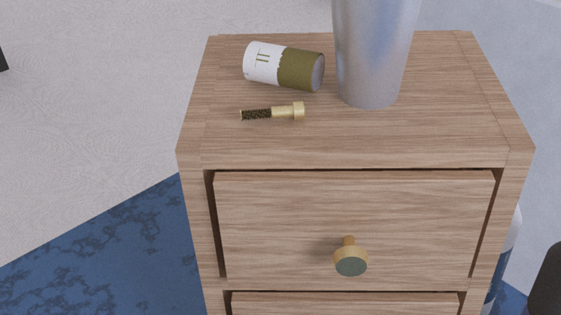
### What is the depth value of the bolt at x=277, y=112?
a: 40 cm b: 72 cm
a: 40 cm

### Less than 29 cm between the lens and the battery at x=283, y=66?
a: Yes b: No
b: No

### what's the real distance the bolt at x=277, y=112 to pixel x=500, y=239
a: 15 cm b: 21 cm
b: 21 cm

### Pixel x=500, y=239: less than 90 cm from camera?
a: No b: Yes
b: Yes

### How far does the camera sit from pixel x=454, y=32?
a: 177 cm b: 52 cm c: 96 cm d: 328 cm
b: 52 cm

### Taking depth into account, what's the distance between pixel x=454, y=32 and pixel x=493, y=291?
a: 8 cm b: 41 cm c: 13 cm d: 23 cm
b: 41 cm

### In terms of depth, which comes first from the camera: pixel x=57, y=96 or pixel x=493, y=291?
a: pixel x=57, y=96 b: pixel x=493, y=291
b: pixel x=493, y=291

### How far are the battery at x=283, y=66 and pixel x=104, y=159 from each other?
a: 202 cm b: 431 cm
a: 202 cm

